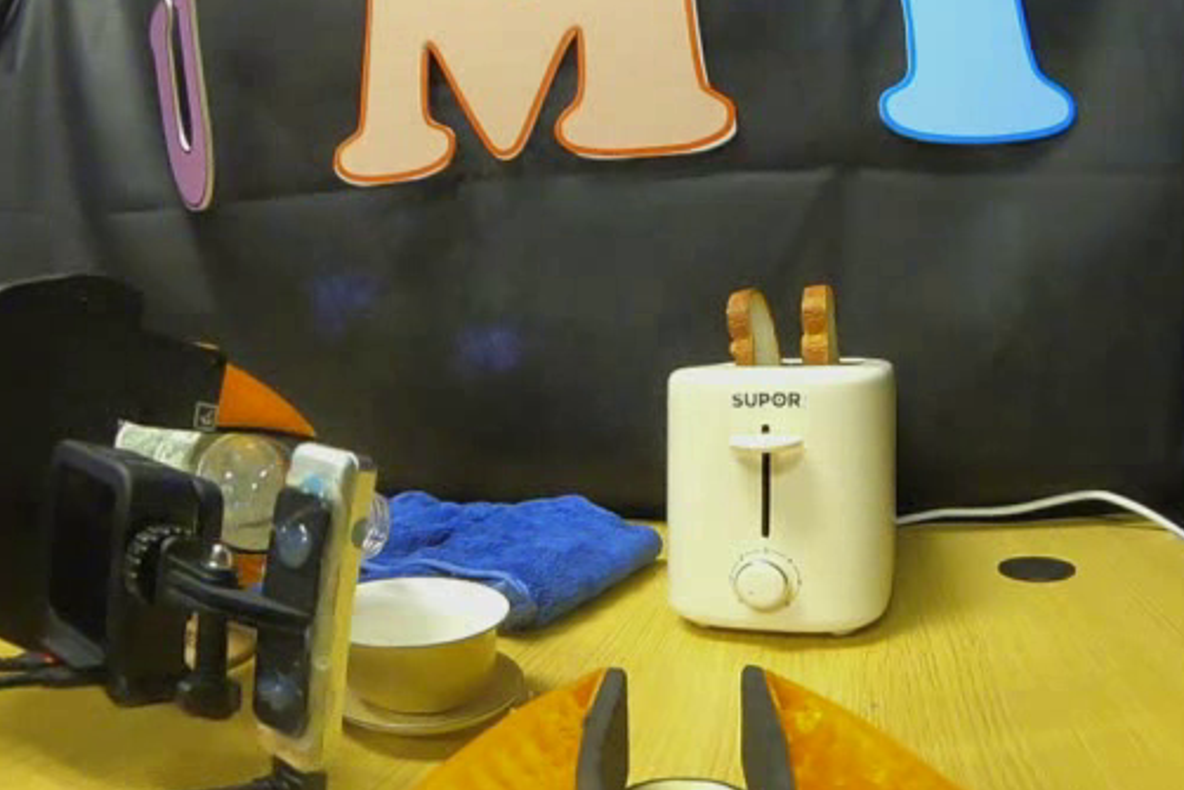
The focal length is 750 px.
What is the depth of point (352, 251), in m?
0.682
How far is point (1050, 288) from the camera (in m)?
0.569
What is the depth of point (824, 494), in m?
0.391
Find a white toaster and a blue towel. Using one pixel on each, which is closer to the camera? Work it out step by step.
White toaster: pixel (779, 423), depth ≈ 39.6 cm
Blue towel: pixel (538, 548), depth ≈ 46.2 cm
Depths: 39.6 < 46.2
Closer to the camera: white toaster
